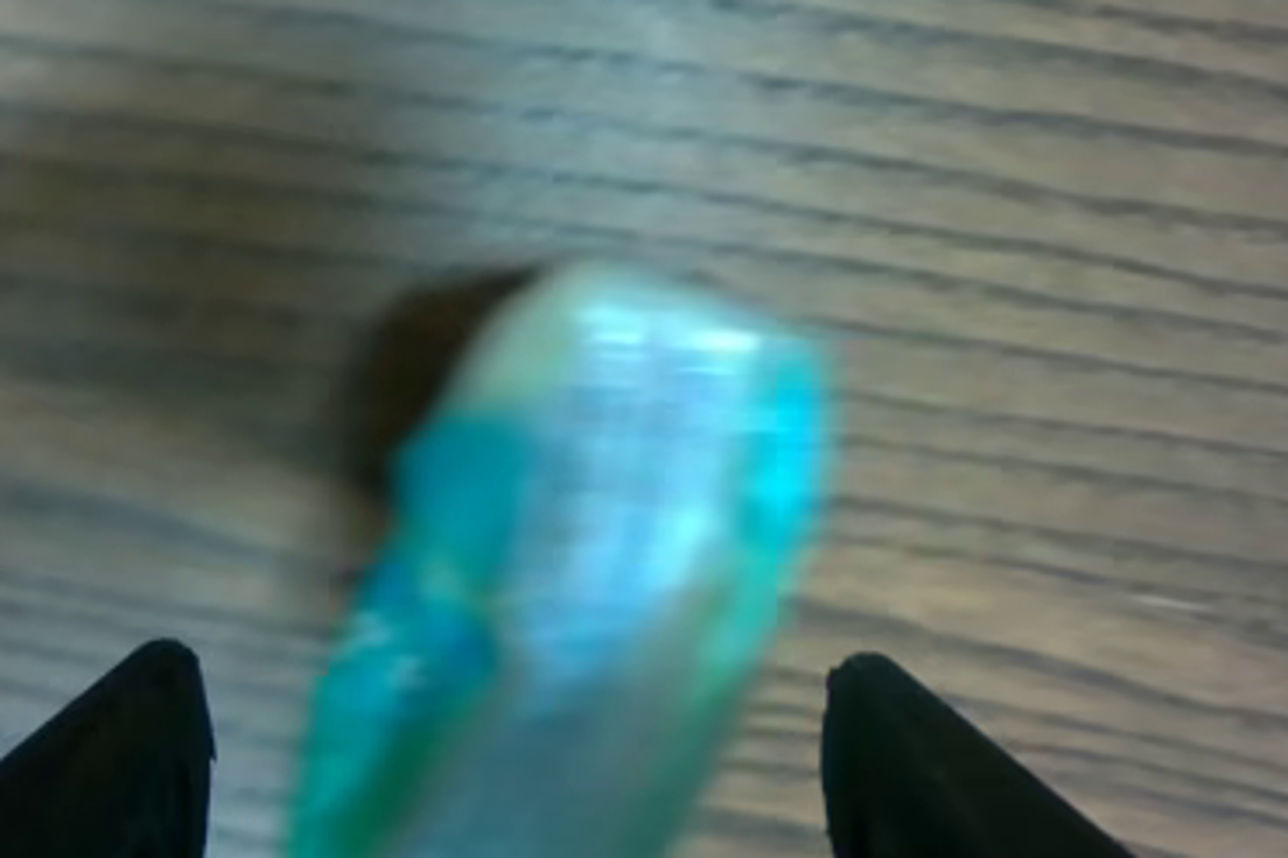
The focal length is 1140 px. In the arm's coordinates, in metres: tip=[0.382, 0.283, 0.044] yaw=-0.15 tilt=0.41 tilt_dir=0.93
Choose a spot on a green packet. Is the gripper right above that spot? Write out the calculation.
Green packet: pixel (610, 467)
Where the gripper would land: (485, 591)
Gap right in the image: about 0.014 m
Gap up in the image: about 0.013 m
Image right, in the arm's axes = (cos(yaw), sin(yaw)) = (cos(-0.15), sin(-0.15)) = (0.989, -0.149)
Image up, in the arm's axes = (-sin(yaw), cos(yaw)) = (0.149, 0.989)
Move = gap right * image right + gap up * image up = 0.014 * (0.989, -0.149) + 0.013 * (0.149, 0.989) = (0.016, 0.011) m
Goal = tip + move = (0.382, 0.283) + (0.016, 0.011) = (0.398, 0.294) m
Distance to move = sqrt(0.016^2 + 0.011^2) = 0.019 m
Lined up (within 0.02 m)? 0.019 < 0.02, so yes
